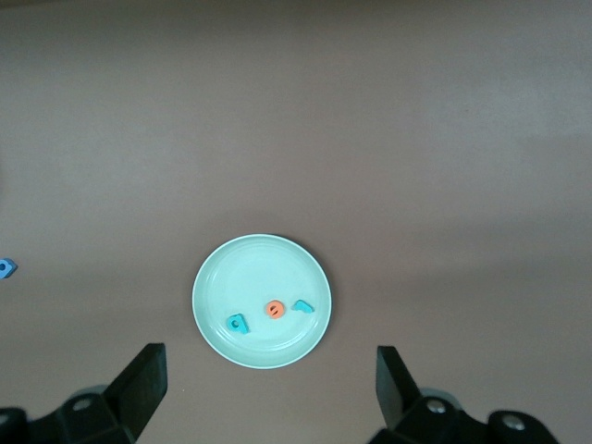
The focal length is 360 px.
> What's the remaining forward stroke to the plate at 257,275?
~0.353 m
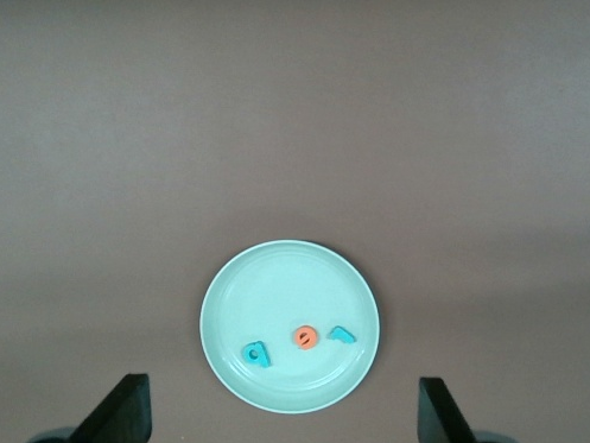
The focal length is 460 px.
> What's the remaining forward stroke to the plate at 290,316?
~0.351 m
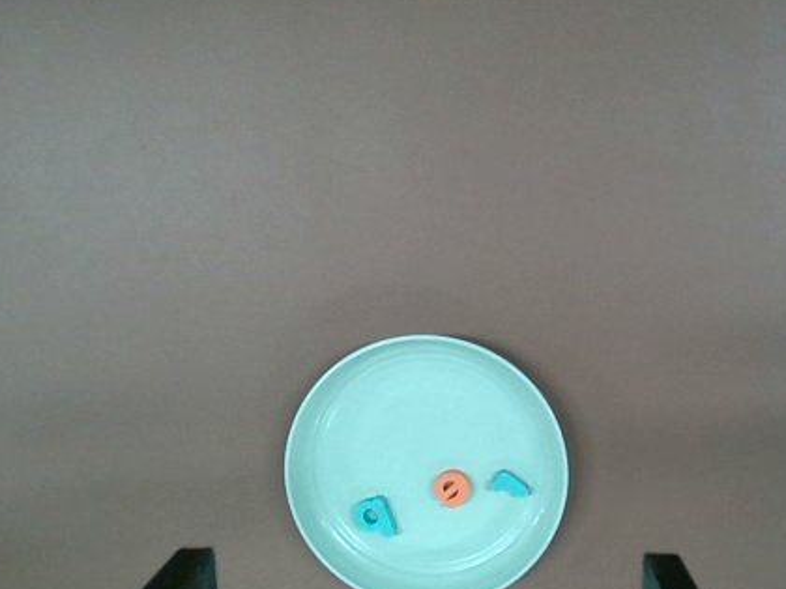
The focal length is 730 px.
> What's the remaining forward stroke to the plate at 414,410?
~0.350 m
